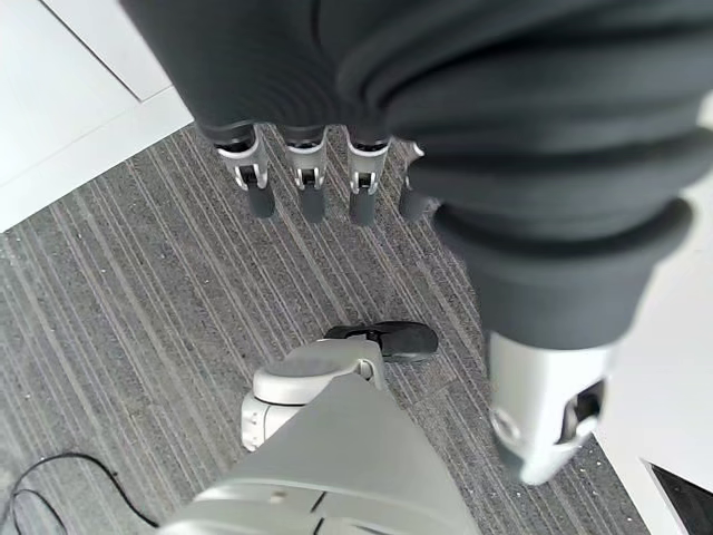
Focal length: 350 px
> does the camera sit more than 40 inches from point x=181, y=240
(Y/N)
N.
> does the camera sit more than 6 inches from point x=458, y=518
(Y/N)
N.
> does the camera sit more than 30 inches from point x=188, y=357
(Y/N)
N.
